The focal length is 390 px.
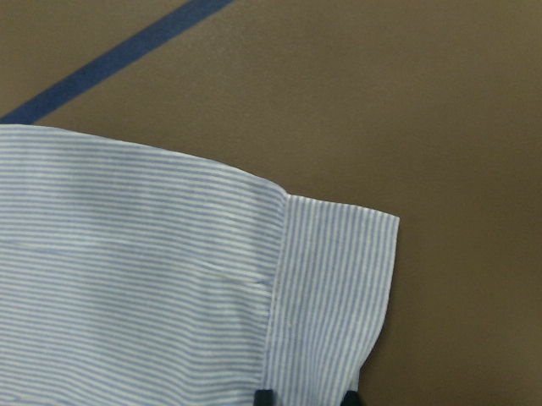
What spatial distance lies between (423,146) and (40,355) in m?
0.183

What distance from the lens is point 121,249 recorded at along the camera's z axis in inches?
6.50

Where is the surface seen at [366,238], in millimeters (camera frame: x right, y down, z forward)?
(37, 14, 154)

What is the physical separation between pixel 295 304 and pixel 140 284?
6.5 centimetres

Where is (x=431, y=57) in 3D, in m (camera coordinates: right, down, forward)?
(0.063, -0.057, 0.155)

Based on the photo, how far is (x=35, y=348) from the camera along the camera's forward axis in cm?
16.8

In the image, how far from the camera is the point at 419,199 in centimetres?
15.4

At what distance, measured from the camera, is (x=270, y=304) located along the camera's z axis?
0.514ft

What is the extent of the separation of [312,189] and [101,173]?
0.089 metres

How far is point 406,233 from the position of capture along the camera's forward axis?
0.507 ft

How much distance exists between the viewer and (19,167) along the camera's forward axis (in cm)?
17.0

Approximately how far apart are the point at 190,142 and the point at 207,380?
0.318ft

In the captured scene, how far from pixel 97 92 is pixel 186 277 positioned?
3.50 inches

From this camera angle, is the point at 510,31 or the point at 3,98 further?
the point at 3,98

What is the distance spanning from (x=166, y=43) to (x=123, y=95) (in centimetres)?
2.9

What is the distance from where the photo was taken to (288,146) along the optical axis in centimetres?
16.0

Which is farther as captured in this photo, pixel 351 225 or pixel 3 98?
pixel 3 98

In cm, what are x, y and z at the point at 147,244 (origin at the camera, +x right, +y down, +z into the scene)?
(-5.2, 1.8, 16.4)

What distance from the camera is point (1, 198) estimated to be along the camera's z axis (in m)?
0.171

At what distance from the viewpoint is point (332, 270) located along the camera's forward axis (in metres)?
0.155
